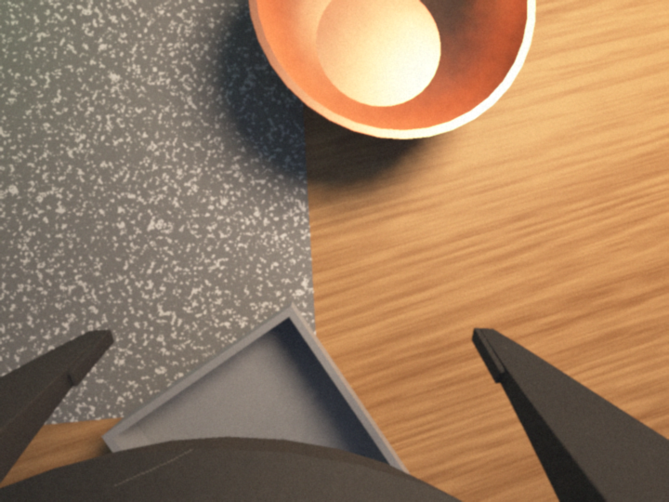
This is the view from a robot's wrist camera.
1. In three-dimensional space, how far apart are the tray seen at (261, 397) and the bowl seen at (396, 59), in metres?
The distance is about 0.167 m.
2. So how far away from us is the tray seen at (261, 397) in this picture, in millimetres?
158 mm.
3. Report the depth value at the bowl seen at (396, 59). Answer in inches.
Around 6.6 in.
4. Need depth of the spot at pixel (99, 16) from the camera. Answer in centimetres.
That's 16.1 cm.
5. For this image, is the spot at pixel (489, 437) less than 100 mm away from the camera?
no
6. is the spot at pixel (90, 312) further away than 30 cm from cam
no
